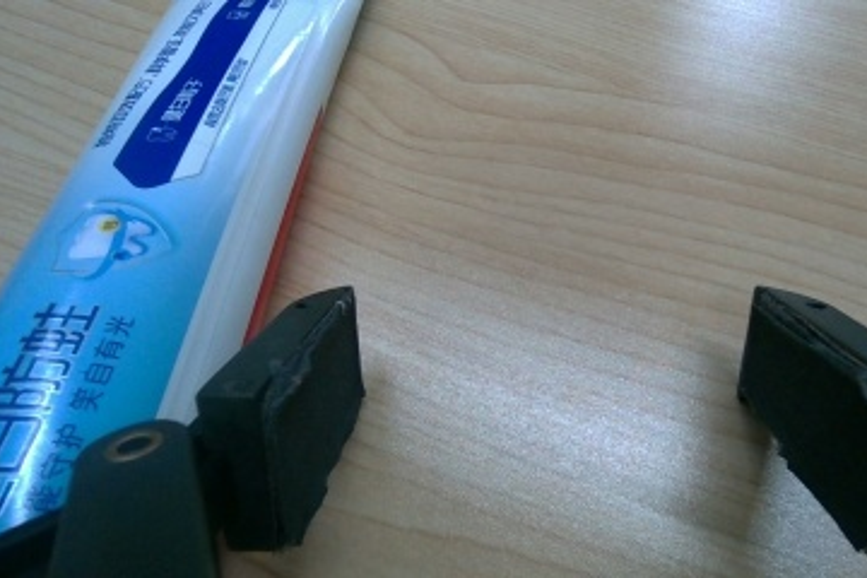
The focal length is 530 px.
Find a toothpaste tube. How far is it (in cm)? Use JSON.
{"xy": [124, 307], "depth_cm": 7.8}
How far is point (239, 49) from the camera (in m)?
0.12
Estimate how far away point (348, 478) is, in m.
0.10
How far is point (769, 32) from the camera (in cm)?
15.9
